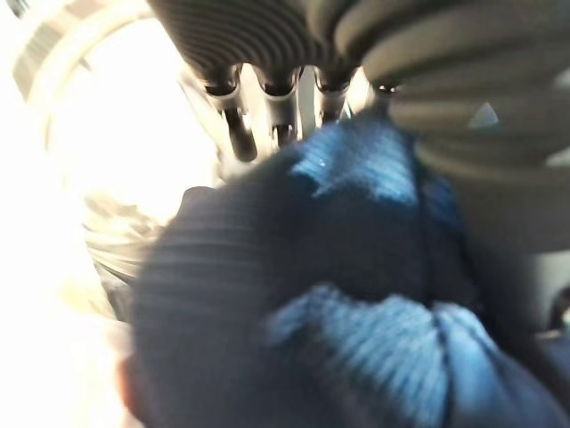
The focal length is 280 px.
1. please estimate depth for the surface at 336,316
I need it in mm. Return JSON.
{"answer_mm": 61}
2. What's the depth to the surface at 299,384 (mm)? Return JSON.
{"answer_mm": 55}
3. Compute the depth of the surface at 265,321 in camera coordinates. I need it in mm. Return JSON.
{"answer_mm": 60}
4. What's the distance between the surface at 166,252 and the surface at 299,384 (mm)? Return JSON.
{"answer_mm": 43}
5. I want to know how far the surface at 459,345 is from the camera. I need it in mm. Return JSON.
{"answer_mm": 58}
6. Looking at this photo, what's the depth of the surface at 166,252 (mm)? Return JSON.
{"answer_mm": 69}
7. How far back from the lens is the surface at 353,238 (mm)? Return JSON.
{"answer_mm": 68}
